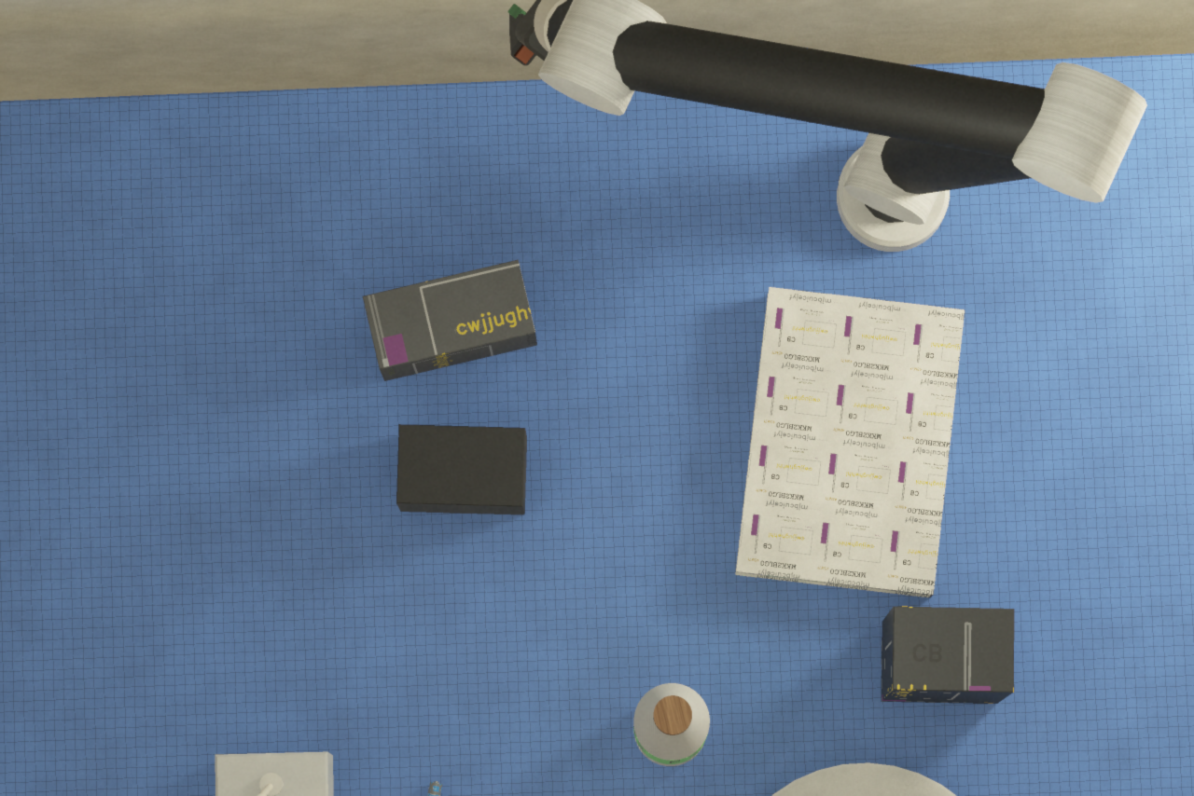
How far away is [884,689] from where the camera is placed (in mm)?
3636

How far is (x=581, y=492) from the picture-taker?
3.713 m

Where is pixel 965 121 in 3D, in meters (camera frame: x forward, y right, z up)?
(3.197, 0.262, 0.197)

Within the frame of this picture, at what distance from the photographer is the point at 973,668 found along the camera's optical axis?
3527mm

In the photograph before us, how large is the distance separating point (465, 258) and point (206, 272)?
0.706 ft

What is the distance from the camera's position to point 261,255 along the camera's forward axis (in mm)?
3739

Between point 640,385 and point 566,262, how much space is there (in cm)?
12.0

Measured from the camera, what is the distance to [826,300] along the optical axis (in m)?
3.696

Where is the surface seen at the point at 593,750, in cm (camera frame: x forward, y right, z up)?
(368.7, -0.3, -28.9)

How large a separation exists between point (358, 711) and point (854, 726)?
407 millimetres

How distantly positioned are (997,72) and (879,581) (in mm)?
443

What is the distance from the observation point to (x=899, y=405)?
3.685 meters

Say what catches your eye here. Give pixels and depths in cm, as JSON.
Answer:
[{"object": "bottle", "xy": [671, 724], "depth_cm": 345.8}, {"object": "book", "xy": [850, 442], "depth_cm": 368.2}]

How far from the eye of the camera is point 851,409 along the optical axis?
3685 mm

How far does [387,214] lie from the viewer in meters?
3.743
